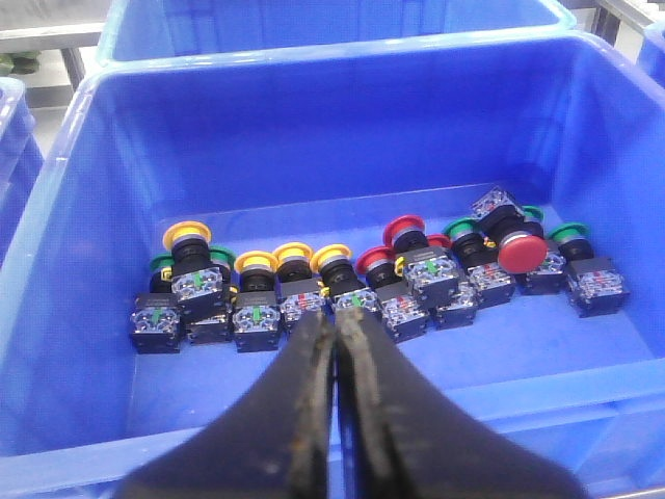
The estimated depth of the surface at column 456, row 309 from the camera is 40.3cm.
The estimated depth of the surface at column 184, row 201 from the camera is 49.8cm.
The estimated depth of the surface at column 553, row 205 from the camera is 51.2cm.
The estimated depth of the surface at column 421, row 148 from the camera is 49.8cm.
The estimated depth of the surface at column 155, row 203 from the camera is 48.9cm.
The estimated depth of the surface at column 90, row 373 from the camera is 31.7cm.
